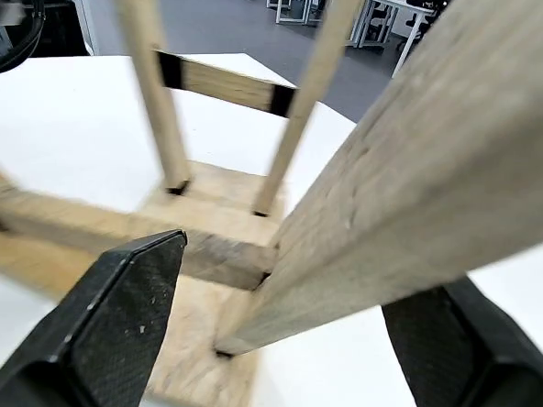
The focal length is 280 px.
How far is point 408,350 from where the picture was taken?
7.0 centimetres
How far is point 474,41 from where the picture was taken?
4.8 centimetres
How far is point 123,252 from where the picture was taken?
7.0 centimetres
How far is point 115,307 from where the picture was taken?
5.9 centimetres
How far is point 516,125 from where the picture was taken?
3.4 centimetres
